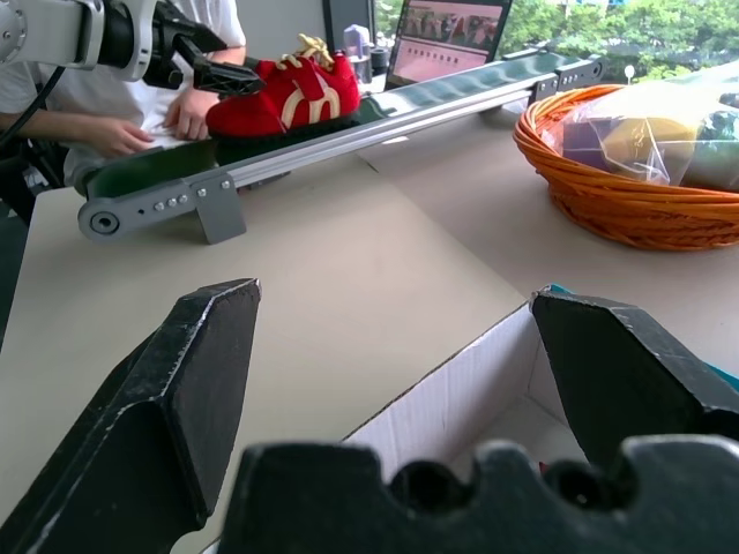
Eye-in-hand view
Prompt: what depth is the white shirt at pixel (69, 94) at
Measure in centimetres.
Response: ~84.3 centimetres

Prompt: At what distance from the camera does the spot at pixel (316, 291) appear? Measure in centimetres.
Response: ~36.6 centimetres

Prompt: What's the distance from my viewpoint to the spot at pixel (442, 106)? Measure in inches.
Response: ~19.8 inches

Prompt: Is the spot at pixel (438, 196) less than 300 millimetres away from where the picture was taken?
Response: no

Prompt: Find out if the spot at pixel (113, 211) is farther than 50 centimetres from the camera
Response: no

